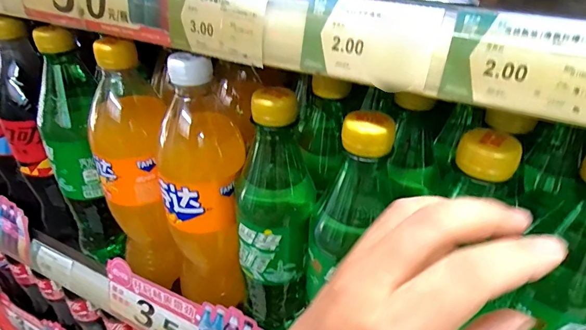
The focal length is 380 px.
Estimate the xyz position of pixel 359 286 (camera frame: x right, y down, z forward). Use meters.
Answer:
(0.026, 0.047, 0.146)

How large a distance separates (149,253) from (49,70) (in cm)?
18.8

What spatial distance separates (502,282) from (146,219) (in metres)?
0.298

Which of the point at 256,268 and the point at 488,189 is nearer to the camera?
the point at 488,189

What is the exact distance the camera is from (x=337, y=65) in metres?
0.208

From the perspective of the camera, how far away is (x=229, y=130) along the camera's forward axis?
0.955 ft

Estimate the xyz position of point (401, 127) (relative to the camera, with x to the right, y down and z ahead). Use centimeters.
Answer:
(8.1, -2.8, 28.2)

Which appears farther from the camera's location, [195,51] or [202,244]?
[202,244]

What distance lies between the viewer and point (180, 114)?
0.899 ft

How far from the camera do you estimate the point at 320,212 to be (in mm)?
248

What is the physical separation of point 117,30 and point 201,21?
0.079 metres

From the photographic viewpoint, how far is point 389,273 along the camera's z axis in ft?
0.470

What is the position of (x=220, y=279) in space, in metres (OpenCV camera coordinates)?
(-0.068, 0.108, 0.357)

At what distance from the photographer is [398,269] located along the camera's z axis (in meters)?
0.143

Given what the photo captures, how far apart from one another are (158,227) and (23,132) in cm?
16.0

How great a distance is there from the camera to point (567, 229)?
210mm

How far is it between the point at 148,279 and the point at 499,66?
35.2cm

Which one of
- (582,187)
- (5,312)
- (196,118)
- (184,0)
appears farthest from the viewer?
(5,312)

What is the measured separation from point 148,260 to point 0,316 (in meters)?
0.534

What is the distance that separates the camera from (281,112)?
0.236 meters

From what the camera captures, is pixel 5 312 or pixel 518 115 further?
pixel 5 312

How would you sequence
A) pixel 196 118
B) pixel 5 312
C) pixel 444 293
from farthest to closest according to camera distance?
pixel 5 312
pixel 196 118
pixel 444 293

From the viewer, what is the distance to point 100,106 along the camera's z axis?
0.299m
